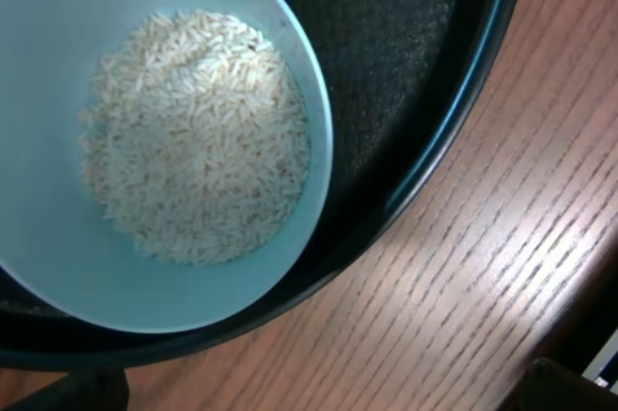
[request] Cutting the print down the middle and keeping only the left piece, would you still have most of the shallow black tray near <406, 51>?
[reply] no
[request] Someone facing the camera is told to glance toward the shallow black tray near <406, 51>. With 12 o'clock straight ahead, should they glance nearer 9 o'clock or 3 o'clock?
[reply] 9 o'clock
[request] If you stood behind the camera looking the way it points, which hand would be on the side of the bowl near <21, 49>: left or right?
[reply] left
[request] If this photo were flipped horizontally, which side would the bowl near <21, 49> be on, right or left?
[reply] right
